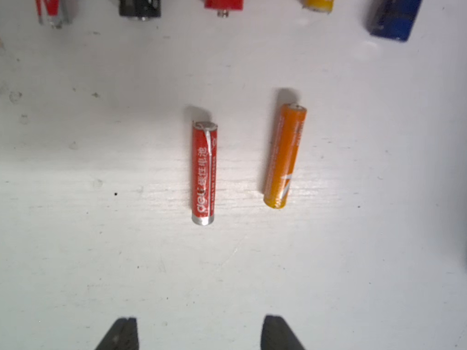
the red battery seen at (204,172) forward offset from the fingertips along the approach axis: 0.05 metres
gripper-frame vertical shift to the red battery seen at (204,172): up: 0.03 metres
